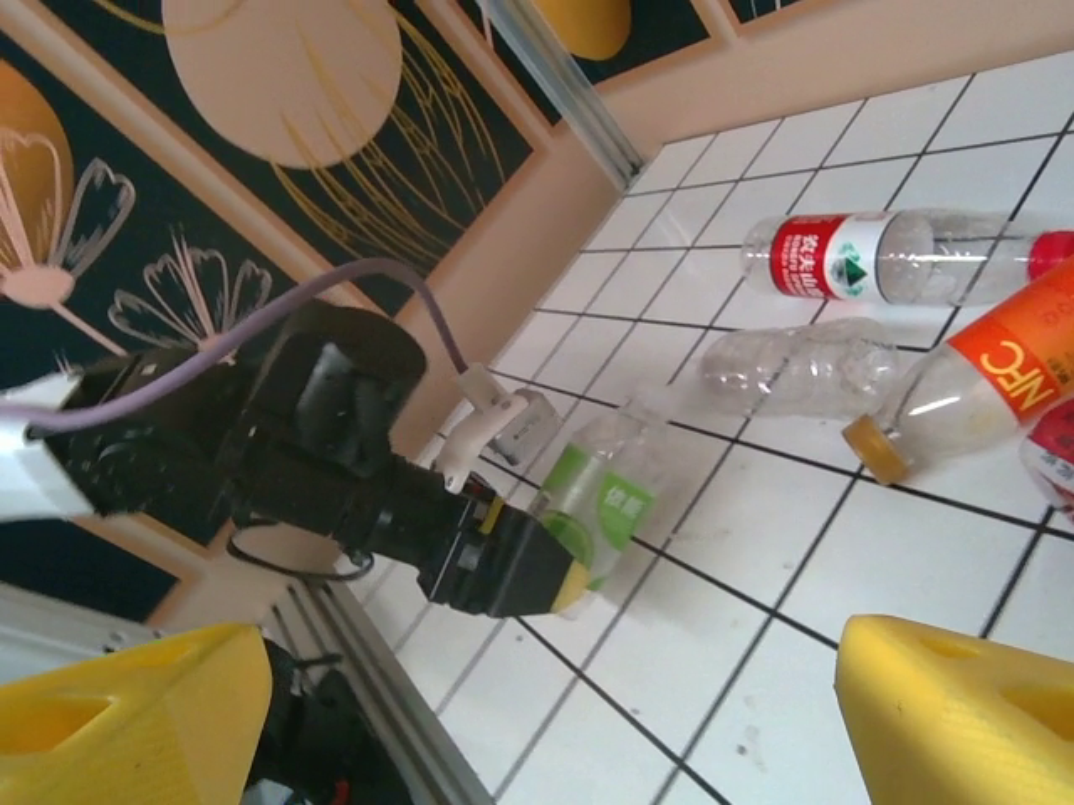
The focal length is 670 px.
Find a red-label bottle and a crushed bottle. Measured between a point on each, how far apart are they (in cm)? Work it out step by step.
Red-label bottle: pixel (890, 252), depth ≈ 43.0 cm
Crushed bottle: pixel (806, 361), depth ≈ 48.7 cm
Offset across the image ≈ 7.5 cm
Depth offset = 48.7 - 43.0 = 5.7 cm
Straight-line distance = √(offset across the image² + depth offset²) = √(7.5² + 5.7²) = 9.4 cm
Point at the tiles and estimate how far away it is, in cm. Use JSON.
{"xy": [873, 554], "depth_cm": 37.0}
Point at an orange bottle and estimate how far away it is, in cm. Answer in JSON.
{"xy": [990, 378], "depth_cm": 33.3}
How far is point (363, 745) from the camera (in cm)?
53.8
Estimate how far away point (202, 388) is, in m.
0.301
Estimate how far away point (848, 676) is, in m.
0.090
